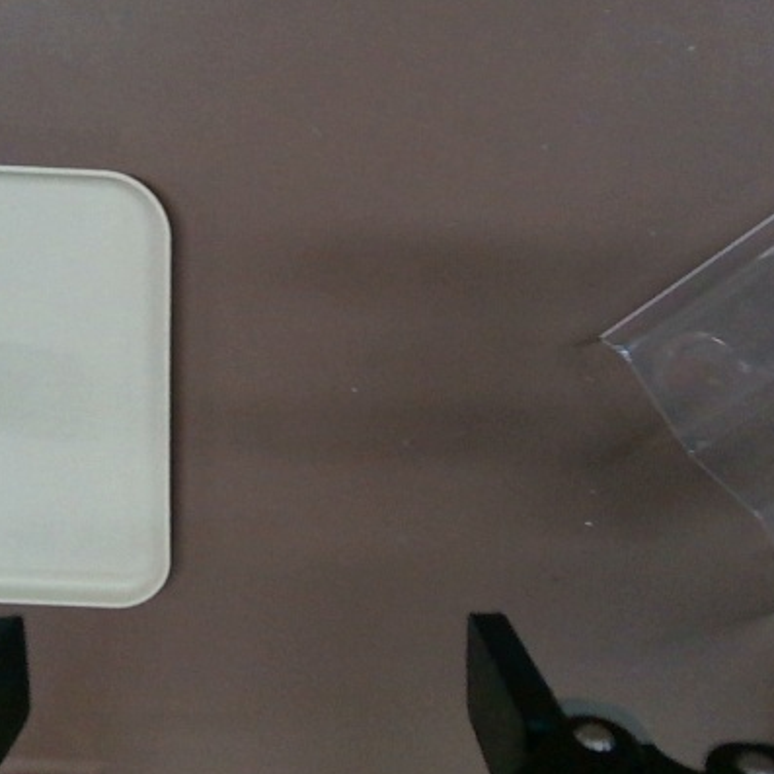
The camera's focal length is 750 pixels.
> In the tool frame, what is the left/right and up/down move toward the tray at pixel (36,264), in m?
The sideways and vertical offset from the gripper's axis to the tray at pixel (36,264) is 0.136 m to the left and 0.073 m up.
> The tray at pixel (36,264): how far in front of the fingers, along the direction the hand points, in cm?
The fingertips would draw even with the tray at pixel (36,264) after a forward move of 26.9 cm.
